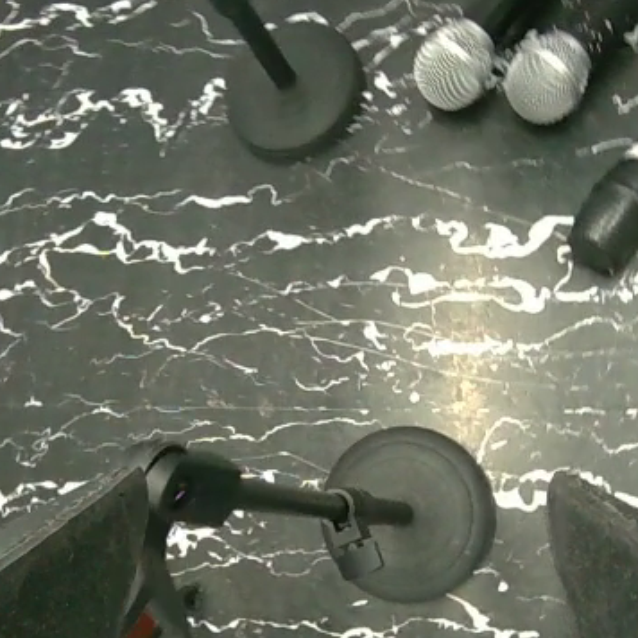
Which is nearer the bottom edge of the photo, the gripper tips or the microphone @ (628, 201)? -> The gripper tips.
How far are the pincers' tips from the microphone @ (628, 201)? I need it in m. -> About 0.344 metres.
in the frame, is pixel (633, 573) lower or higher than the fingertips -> Lower.
